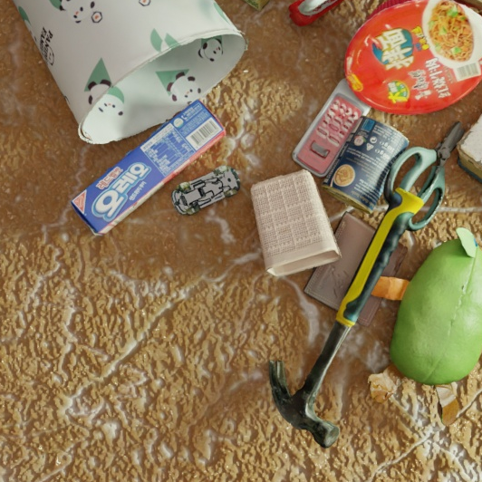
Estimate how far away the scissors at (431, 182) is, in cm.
110.6
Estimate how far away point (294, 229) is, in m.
1.011
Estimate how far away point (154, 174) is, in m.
1.032
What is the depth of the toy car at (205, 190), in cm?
108.0
